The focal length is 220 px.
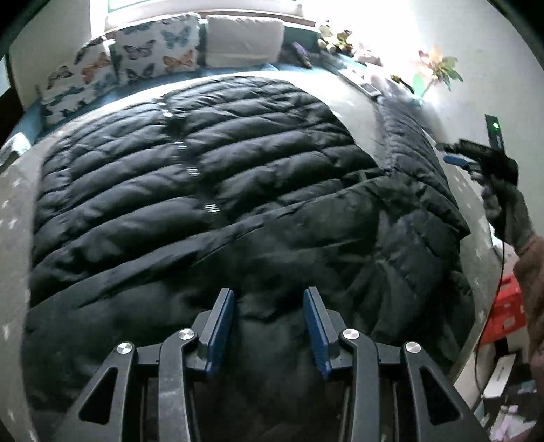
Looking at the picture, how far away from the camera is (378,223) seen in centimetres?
19.9

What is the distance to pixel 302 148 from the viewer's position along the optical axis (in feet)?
0.85

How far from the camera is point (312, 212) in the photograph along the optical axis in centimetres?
19.2

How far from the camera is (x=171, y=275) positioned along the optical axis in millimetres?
144

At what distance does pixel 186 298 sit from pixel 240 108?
0.27m

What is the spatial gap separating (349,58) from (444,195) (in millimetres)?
1812

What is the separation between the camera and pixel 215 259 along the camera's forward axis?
156 millimetres

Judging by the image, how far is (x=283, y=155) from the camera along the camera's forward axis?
0.25 m

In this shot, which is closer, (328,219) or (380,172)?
(328,219)

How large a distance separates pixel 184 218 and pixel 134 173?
0.09 metres

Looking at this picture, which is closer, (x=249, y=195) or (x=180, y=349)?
(x=180, y=349)

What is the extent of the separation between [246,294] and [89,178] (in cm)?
22.8

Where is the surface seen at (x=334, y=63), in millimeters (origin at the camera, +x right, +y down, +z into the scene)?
(559, -1424, 1512)

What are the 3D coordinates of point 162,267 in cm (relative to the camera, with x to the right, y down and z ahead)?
(-8.2, 3.4, 14.5)

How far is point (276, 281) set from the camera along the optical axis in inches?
6.09

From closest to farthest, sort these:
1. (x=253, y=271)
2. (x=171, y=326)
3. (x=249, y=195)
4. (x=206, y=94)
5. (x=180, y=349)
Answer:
(x=180, y=349)
(x=171, y=326)
(x=253, y=271)
(x=249, y=195)
(x=206, y=94)

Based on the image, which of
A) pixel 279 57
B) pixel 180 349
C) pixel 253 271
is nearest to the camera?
pixel 180 349

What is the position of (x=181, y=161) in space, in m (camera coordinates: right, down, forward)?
(-0.104, -0.070, 0.227)

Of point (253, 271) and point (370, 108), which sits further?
point (370, 108)

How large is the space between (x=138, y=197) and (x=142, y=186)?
1.3 centimetres

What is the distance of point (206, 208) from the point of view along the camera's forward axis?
0.664 feet

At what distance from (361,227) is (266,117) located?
0.20 metres

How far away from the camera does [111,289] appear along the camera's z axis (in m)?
0.12
